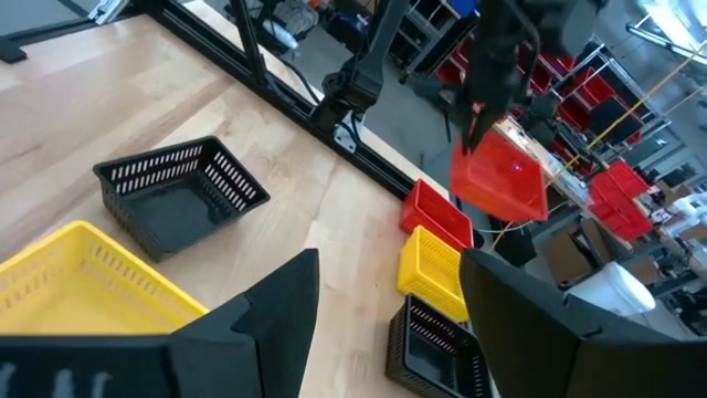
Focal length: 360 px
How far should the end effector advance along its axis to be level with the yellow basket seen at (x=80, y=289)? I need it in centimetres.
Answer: That'd be 16.2 centimetres.
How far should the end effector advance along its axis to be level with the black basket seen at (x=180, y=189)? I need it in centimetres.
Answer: That'd be 31.3 centimetres.
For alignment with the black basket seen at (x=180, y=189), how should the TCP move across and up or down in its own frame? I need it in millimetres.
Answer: You'd move 224 millimetres left and 83 millimetres down.
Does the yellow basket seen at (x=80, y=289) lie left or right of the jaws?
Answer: For the yellow basket seen at (x=80, y=289), it's left.
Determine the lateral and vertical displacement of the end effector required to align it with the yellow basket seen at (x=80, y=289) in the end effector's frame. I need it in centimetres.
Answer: It's 24.9 centimetres left and 12.3 centimetres down.
